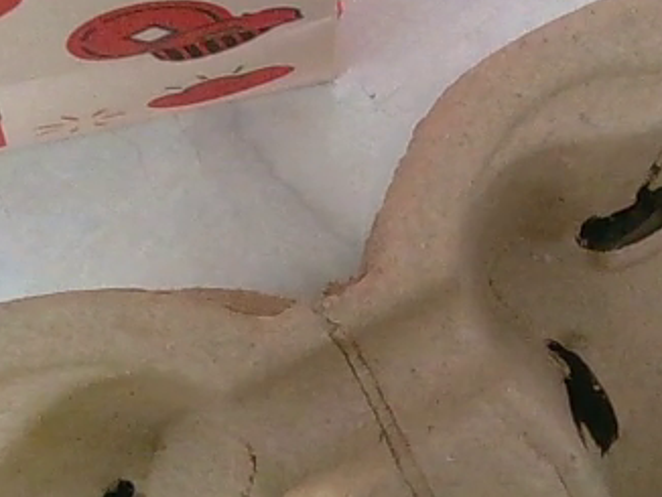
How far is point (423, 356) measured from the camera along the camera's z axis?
10.2 centimetres

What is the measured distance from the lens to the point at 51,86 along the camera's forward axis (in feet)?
0.649

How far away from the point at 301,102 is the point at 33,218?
86 millimetres

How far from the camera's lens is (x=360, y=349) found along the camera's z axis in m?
0.100

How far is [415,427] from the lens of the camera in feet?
0.333

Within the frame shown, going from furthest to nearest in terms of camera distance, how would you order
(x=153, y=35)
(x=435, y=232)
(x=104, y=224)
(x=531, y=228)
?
(x=104, y=224)
(x=153, y=35)
(x=531, y=228)
(x=435, y=232)

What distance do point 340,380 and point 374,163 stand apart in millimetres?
156

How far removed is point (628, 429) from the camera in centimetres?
13.5

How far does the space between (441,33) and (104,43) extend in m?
0.114

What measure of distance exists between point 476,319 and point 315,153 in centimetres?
15.3

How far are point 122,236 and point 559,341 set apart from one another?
0.153 m

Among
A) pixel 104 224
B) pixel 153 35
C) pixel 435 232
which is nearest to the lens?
pixel 435 232

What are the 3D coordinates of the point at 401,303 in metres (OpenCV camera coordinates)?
(0.009, 0.007, 0.098)

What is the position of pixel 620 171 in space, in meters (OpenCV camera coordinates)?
(0.043, -0.011, 0.113)

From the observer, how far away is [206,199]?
249 millimetres

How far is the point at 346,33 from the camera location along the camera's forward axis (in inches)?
9.98

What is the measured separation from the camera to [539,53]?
97 mm

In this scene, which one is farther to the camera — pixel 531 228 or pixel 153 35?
pixel 153 35

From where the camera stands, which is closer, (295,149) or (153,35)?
(153,35)

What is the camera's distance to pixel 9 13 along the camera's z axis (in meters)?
0.155

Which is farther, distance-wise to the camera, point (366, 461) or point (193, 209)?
point (193, 209)

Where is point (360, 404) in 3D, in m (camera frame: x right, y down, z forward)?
(0.004, 0.020, 0.101)

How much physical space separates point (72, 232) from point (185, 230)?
33mm
